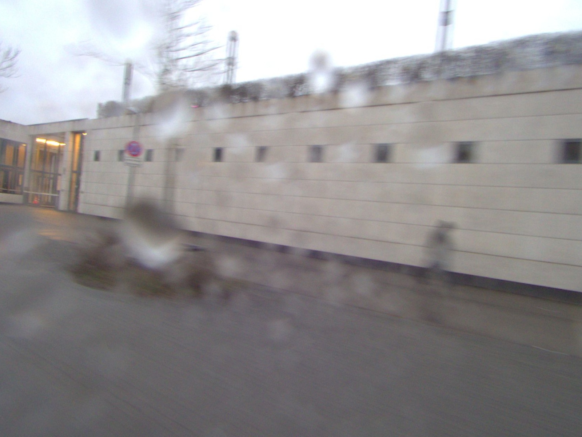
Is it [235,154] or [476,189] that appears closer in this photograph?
[476,189]

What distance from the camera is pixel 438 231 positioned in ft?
30.2

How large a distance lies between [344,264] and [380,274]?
1520mm

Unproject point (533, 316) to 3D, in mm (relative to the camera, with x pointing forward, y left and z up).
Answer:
(6873, -4596, -1780)

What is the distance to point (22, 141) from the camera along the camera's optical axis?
2526cm

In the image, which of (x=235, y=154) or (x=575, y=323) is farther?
(x=235, y=154)

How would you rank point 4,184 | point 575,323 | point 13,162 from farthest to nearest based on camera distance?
point 4,184
point 13,162
point 575,323

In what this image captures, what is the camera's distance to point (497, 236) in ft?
32.2

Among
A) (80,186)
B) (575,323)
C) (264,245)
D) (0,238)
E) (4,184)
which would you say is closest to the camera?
(575,323)

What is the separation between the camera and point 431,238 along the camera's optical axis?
30.4ft

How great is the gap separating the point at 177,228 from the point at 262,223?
487cm

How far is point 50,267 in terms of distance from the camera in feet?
22.2

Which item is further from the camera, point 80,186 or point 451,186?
point 80,186

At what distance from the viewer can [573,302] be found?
29.2 ft

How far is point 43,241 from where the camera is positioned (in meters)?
9.84

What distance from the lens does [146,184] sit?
1809 centimetres

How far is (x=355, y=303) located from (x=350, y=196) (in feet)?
11.2

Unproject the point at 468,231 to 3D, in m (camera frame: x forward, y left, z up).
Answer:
(10.21, -4.99, -0.36)

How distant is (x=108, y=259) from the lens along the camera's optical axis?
6.56 meters

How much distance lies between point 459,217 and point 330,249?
4.12 meters

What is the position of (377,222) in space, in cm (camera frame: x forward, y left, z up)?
(1161, -278, -13)

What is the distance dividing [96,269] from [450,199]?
30.3 ft

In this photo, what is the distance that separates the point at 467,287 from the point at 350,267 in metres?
3.21
